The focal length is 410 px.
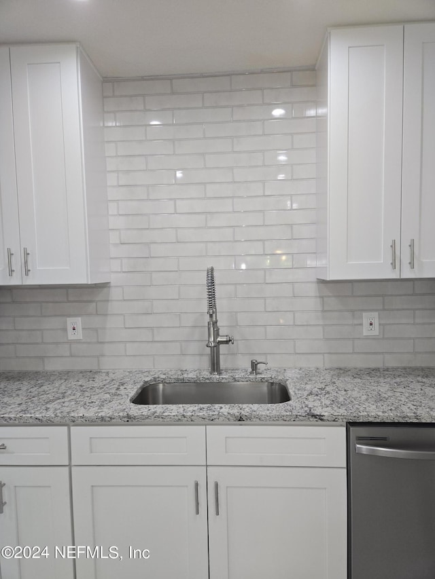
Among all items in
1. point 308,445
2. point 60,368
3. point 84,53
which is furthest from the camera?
point 60,368

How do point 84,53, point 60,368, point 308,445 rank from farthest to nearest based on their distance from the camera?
point 60,368 → point 84,53 → point 308,445

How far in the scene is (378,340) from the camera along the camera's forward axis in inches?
87.4

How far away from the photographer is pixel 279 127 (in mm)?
2191

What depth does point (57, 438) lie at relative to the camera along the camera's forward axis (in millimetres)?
1664

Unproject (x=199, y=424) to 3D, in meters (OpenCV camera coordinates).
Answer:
(-0.07, 0.55, 1.64)

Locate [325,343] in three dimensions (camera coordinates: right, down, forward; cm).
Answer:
(60, 30, 224)

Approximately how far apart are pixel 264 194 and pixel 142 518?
65.3 inches

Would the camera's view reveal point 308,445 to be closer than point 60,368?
Yes

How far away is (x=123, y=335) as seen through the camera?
2301 mm

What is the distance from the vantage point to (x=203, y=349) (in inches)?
89.8

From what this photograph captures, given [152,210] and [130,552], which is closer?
[130,552]

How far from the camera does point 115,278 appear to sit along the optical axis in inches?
90.3

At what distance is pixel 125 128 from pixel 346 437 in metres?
1.91

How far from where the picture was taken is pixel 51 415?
1.65m

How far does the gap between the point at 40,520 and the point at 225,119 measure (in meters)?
2.10

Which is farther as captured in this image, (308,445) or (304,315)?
(304,315)

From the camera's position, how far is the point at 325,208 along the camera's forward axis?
1935mm

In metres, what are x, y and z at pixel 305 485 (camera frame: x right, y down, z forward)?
(0.35, 0.78, 1.61)

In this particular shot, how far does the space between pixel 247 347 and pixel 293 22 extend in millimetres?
1576

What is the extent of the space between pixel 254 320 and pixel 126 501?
1083 mm

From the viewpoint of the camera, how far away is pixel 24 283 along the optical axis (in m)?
1.96

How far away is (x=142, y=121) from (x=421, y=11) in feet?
4.63
